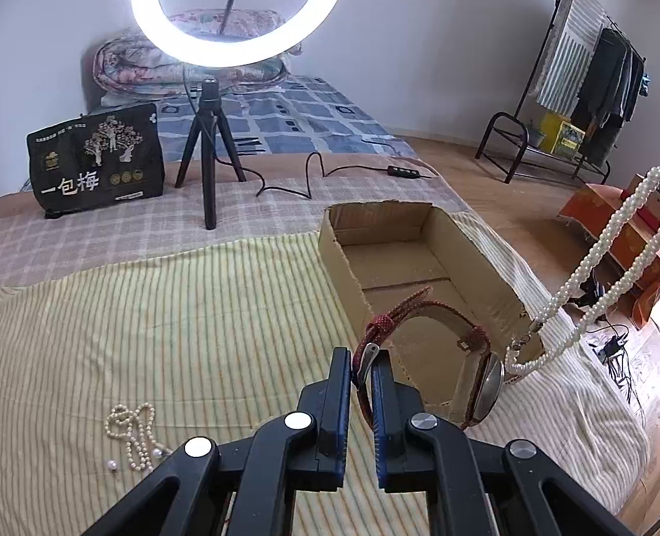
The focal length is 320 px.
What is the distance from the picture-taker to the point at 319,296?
35.5cm

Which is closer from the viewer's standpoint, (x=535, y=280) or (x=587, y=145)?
(x=535, y=280)

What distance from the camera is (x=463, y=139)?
200.4cm

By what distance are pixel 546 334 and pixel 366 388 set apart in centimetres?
38.5

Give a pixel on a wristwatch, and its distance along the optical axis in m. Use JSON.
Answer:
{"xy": [483, 381], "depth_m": 0.114}

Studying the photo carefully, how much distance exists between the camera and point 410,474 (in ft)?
0.206

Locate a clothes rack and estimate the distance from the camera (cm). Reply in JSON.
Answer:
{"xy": [582, 84], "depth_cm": 138.9}

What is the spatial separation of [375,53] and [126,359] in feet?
5.843

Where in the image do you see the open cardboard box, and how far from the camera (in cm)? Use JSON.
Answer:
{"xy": [389, 253], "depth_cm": 42.2}

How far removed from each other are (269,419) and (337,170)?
471mm

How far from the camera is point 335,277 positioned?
0.350m

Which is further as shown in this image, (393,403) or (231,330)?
(231,330)

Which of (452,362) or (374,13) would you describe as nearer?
(452,362)

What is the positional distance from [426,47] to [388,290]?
1.763 metres

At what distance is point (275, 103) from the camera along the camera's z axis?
0.954 m

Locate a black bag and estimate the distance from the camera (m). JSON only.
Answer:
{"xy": [97, 162], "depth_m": 0.374}

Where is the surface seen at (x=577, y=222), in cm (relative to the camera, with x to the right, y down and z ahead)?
(132.2, -26.2, 134.4)

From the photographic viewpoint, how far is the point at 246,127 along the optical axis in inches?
29.98

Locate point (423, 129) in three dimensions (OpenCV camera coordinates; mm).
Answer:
(583, -900, 1875)

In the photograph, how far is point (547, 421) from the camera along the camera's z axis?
0.268 meters

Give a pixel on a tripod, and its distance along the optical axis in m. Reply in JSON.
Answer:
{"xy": [209, 157], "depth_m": 0.396}

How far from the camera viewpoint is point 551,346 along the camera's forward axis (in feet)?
1.144
